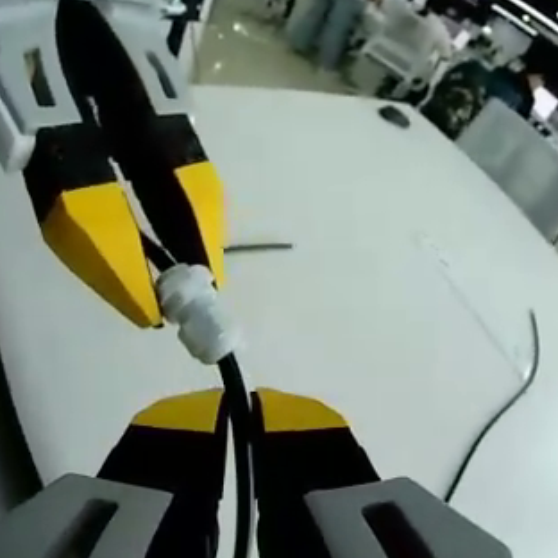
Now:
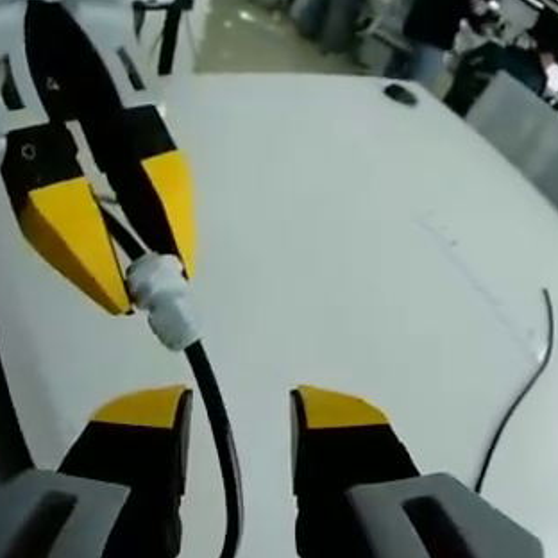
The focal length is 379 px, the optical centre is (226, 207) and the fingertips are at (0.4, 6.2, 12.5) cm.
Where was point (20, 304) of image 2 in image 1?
[21, 312]
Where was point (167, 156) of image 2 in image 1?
[198, 166]
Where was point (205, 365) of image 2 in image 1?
[236, 377]
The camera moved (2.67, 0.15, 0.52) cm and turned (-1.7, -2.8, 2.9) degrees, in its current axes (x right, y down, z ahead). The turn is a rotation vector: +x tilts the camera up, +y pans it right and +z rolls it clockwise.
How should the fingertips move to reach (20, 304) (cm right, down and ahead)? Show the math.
In image 1: (21, 312)
Lens distortion: too large to triangulate
Estimated depth ≈ 29.3 cm
Right of the camera ≈ -18.3 cm
Down from the camera ≈ 8.6 cm
From the fingertips = (right, down, depth) - fingertips = (-18.3, 8.6, 29.3) - (0.4, 6.2, 12.5) = (-18.7, 2.4, 16.8) cm
Between the fingers? no
